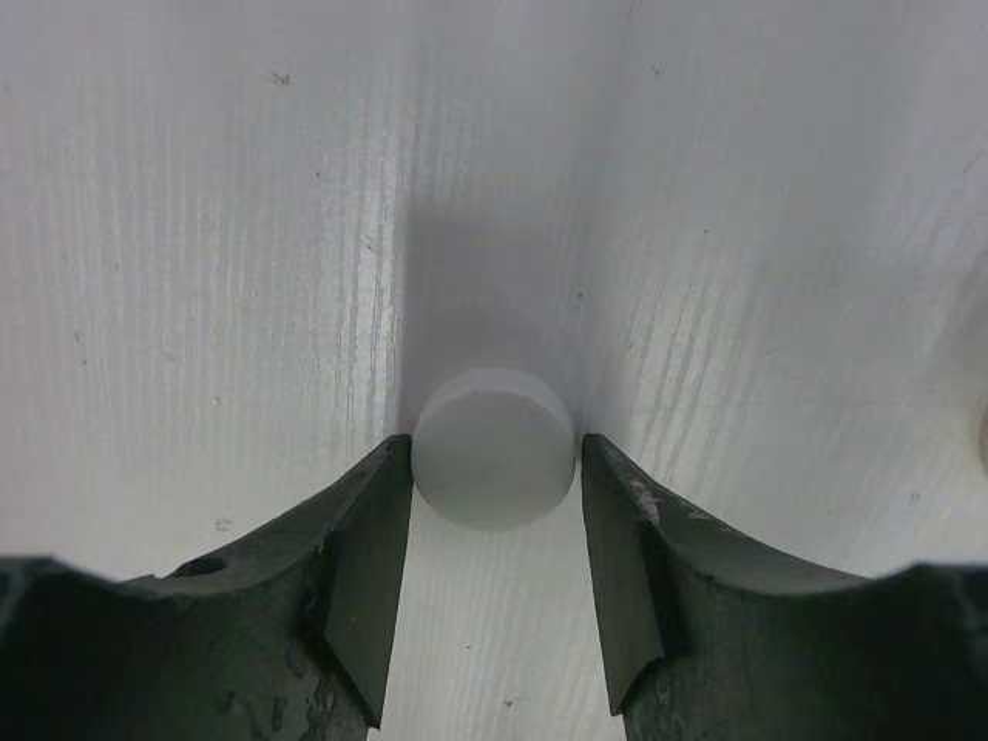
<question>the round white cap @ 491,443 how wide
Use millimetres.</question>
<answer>37 millimetres</answer>
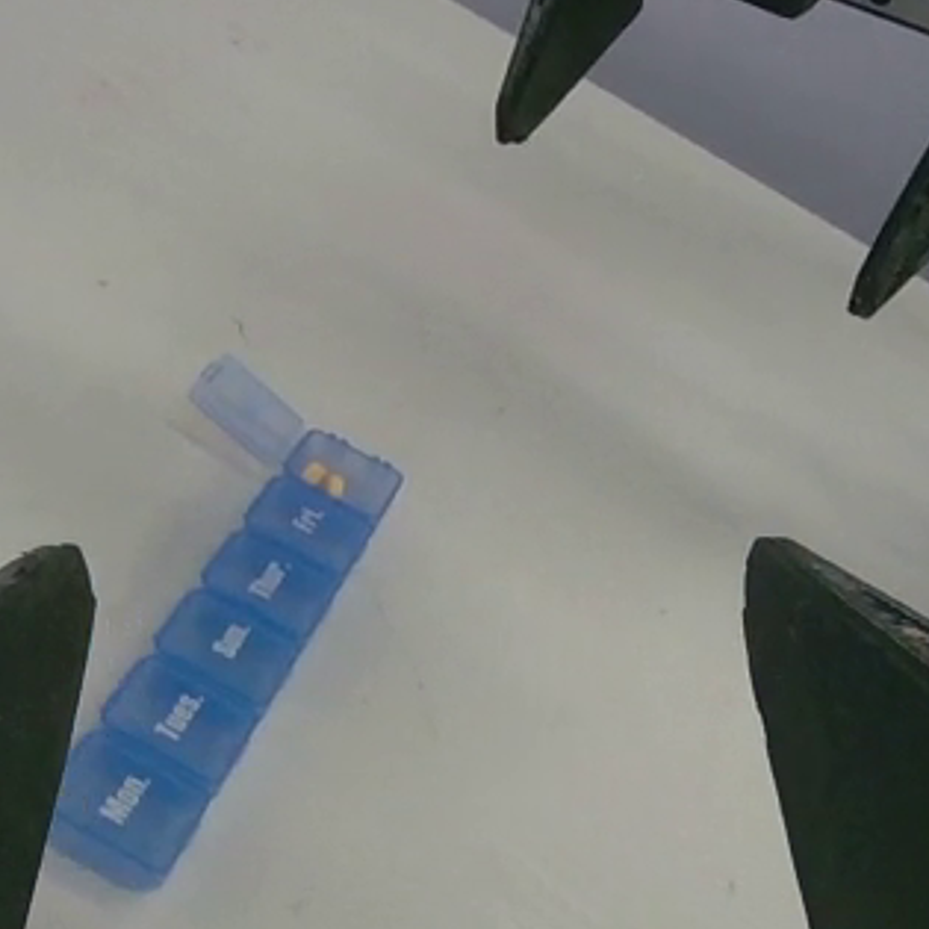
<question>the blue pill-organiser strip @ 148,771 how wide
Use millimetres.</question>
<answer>39 millimetres</answer>
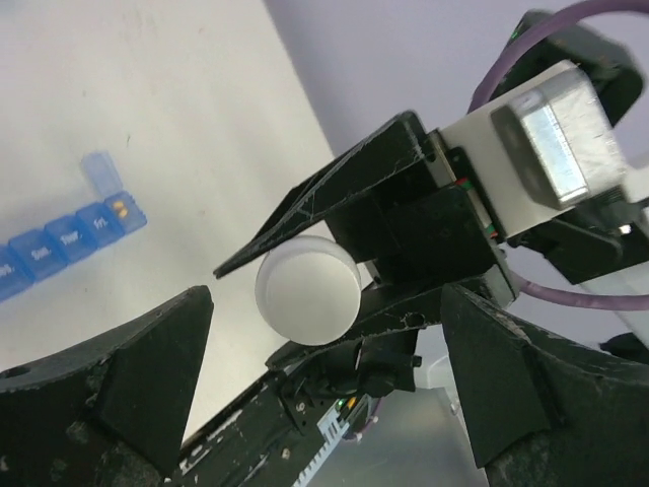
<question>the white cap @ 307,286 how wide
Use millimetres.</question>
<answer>45 millimetres</answer>
